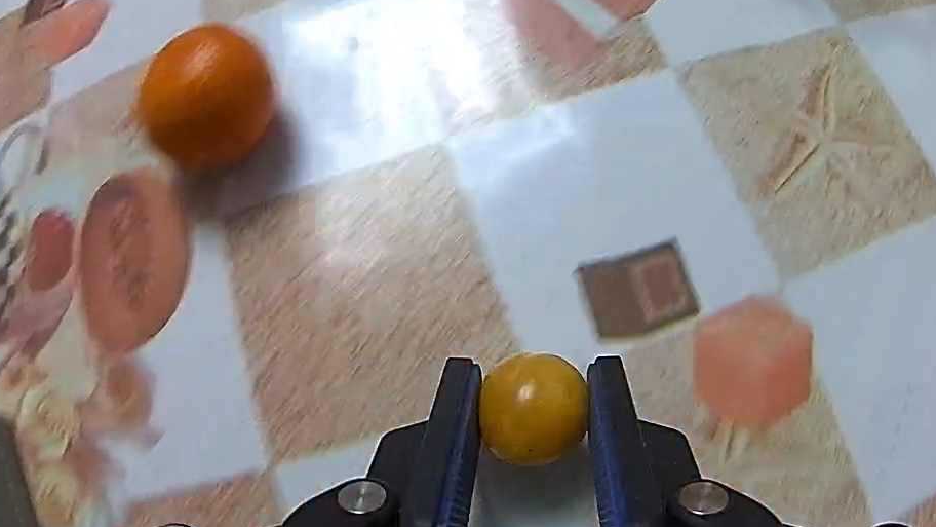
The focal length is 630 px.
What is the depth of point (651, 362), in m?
0.139
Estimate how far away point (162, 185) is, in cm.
15.7
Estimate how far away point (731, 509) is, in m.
0.074
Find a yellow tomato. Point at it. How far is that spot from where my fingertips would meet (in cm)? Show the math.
Where the fingertips would meet: at (533, 377), depth ≈ 13.1 cm
Yellow tomato: at (531, 408), depth ≈ 10.8 cm
Ahead = object depth - fingertip depth = 10.8 - 13.1 = -2.3 cm
Right of the fingertips ≈ 0.0 cm
Down from the fingertips ≈ 0.0 cm
Straight-line distance = √(ahead² + right² + down²) = √((-2.3)² + 0.0² + 0.0²) = 2.3 cm
